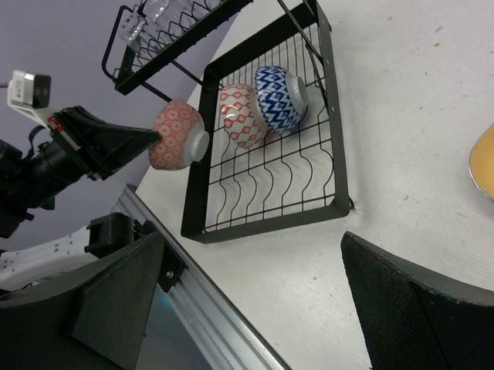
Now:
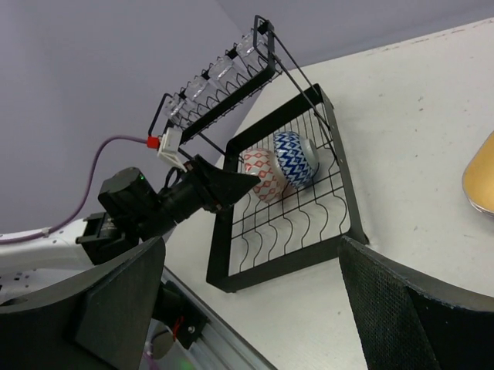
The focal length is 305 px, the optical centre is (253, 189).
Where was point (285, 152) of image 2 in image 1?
[267, 95]
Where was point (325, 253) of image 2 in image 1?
[305, 217]
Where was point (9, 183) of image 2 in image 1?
out of view
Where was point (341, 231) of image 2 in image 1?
[325, 193]
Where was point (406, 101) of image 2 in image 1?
[420, 30]
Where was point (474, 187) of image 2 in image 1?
[482, 165]
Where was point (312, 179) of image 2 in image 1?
[299, 126]
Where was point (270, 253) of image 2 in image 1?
[248, 207]
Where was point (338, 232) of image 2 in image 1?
[321, 194]
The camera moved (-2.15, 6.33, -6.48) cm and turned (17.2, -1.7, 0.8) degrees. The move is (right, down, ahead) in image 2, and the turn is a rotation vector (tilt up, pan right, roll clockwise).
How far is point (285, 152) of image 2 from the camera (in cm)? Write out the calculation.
In image 1: (267, 95)
Lens distortion: small
With the camera's turn undone = (267, 95) rotated by (-17.2, 1.7, -0.8) degrees = (275, 189)
Disparity in y = 189 - 152 = 37 px
Pixels from centre = 189 - 189 = 0 px
Depth = (focal length * move down - pixels from centre * move ahead) / disparity = (305 * 6.33 - 0 * (-6.48)) / 37 = (1930.65 - 0) / 37 = 1930.65 / 37 = 52.2 cm
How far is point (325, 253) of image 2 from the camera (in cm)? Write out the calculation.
In image 1: (305, 217)
Lens distortion: small
With the camera's turn undone = (305, 217) rotated by (-17.2, 1.7, -0.8) degrees = (320, 315)
Disparity in y = 315 - 253 = 62 px
Pixels from centre = 315 - 189 = 126 px
Depth = (focal length * move down - pixels from centre * move ahead) / disparity = (305 * 6.33 - 126 * (-6.48)) / 62 = (1930.65 - (-816.48)) / 62 = 2747.13 / 62 = 44.3 cm
